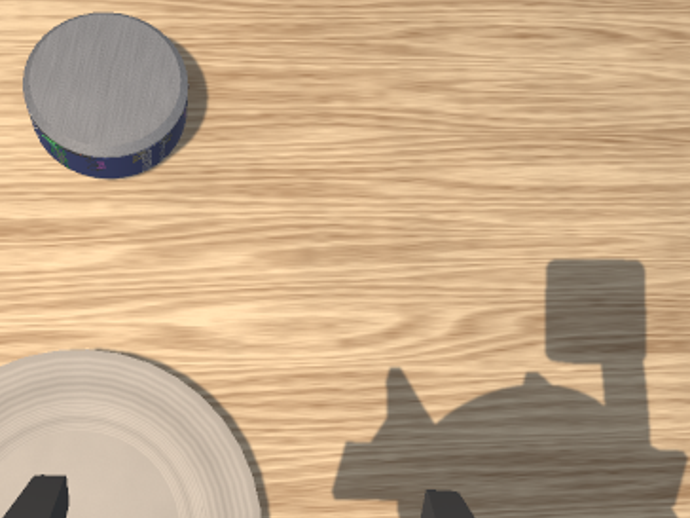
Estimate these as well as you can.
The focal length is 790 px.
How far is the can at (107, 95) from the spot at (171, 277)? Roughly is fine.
10 cm.
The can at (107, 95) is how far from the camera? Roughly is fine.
40 cm.
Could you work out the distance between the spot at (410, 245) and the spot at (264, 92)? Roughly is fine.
12 cm.
